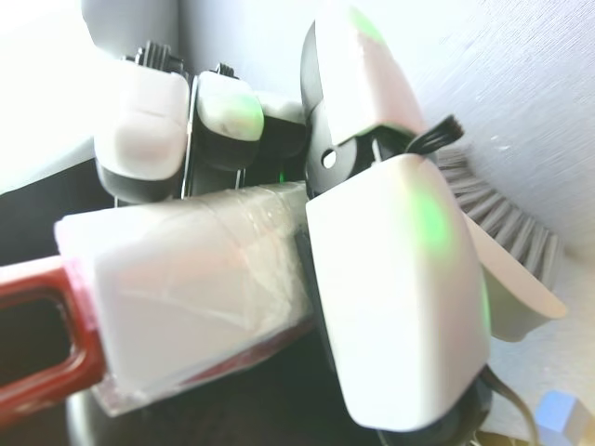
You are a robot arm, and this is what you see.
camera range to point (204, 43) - 0.34 metres
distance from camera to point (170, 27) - 0.34 metres
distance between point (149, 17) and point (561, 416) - 0.56 metres
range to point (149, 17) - 0.32 metres
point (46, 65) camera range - 0.29 metres
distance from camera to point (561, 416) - 0.23 metres
